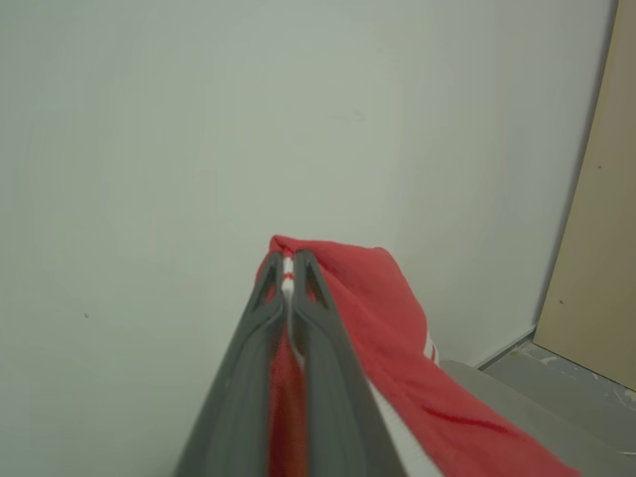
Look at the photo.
Question: For this image, determine the depth of pixel (121, 403).
Options: 44.4 centimeters | 95.1 centimeters | 65.0 centimeters | 30.3 centimeters
Answer: 44.4 centimeters

Question: How much distance separates the camera from pixel (82, 338)?
Options: 74.1 centimeters | 40.0 centimeters
Answer: 40.0 centimeters

Question: camera to pixel (43, 125) distance pls
Options: 20.7 centimeters | 32.0 centimeters
Answer: 32.0 centimeters

Question: From the camera, how far is pixel (148, 329)?
Options: 89.7 centimeters | 178.2 centimeters | 45.2 centimeters
Answer: 45.2 centimeters

